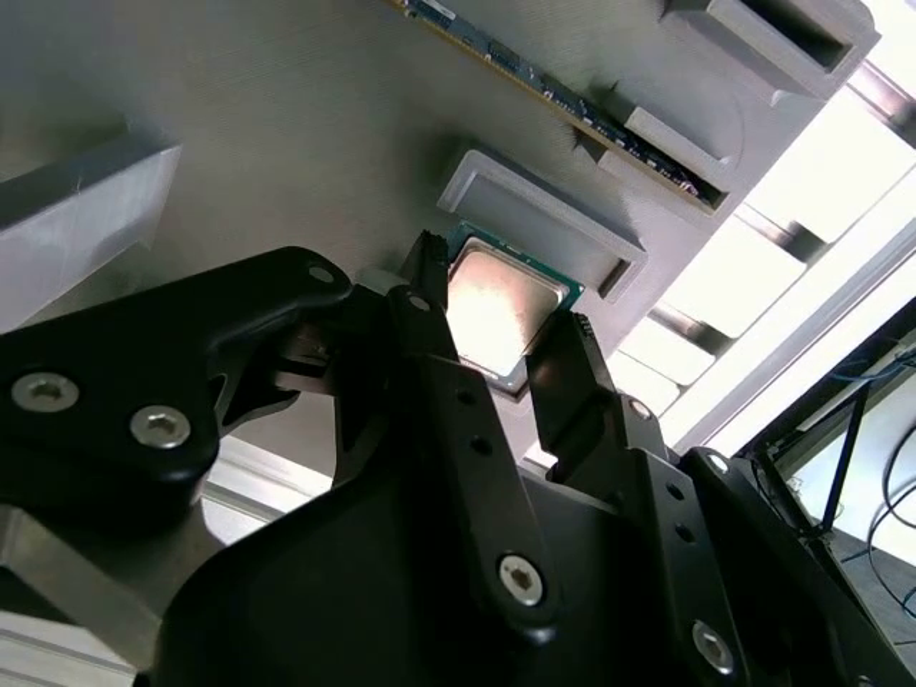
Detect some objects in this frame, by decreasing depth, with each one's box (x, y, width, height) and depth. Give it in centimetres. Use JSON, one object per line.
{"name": "silver metal block", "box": [0, 135, 180, 197], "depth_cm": 11.8}
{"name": "silver metal block", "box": [0, 507, 222, 163], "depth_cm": 5.8}

